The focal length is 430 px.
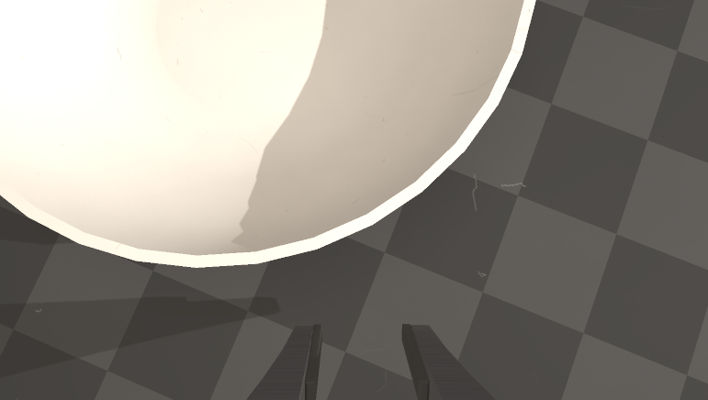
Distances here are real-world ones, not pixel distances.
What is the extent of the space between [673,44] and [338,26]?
122 mm

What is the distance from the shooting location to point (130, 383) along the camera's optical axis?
0.469 ft

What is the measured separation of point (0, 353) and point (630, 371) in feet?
0.69

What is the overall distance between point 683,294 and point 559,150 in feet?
0.21

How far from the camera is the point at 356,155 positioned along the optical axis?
137 mm

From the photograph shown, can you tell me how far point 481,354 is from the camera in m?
0.14

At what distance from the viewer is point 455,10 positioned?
138mm

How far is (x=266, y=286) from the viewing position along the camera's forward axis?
14.6cm

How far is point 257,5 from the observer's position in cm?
15.5

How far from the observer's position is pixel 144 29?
15.4 cm

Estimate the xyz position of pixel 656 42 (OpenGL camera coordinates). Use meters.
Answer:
(0.110, 0.057, -0.156)

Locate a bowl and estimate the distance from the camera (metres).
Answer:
(229, 105), 0.151 metres

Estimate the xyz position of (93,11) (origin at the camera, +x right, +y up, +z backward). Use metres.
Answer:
(-0.091, 0.066, -0.151)

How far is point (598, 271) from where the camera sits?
0.478 ft

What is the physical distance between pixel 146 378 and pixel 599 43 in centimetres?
19.8
